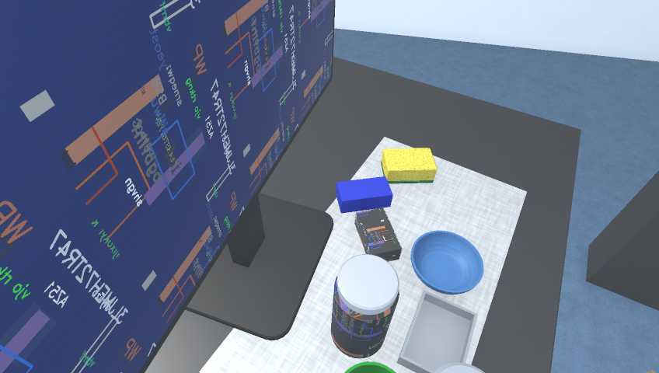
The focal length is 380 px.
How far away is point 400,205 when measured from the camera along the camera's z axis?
0.65 meters

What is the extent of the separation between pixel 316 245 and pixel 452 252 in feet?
0.68

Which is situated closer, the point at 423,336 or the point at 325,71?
the point at 423,336

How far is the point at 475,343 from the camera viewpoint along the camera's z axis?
1.613ft

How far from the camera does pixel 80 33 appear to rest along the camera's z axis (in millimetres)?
194

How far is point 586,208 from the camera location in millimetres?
1890

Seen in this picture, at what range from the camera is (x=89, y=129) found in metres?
0.21

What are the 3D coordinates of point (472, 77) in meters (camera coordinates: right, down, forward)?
(1.024, -0.780, 2.707)

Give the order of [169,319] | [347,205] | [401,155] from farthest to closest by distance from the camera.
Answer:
1. [401,155]
2. [347,205]
3. [169,319]

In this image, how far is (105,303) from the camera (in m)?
0.26

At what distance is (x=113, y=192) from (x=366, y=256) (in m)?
0.26

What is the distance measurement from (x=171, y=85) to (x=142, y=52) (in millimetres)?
36

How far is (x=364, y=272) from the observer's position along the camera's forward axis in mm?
402

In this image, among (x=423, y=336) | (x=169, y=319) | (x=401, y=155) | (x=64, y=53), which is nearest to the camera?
(x=64, y=53)

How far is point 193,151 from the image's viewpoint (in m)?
0.32

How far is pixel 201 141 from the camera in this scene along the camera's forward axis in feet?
1.07

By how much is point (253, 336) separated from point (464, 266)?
315 millimetres

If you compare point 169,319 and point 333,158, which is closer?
point 169,319

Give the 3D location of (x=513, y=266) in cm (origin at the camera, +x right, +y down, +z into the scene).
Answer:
(27.8, 12.0, 57.3)

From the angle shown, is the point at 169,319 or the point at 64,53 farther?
the point at 169,319

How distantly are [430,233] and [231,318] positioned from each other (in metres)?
0.31

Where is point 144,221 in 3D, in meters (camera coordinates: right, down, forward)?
(-0.137, 0.026, 0.281)

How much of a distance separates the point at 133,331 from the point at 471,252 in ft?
1.47
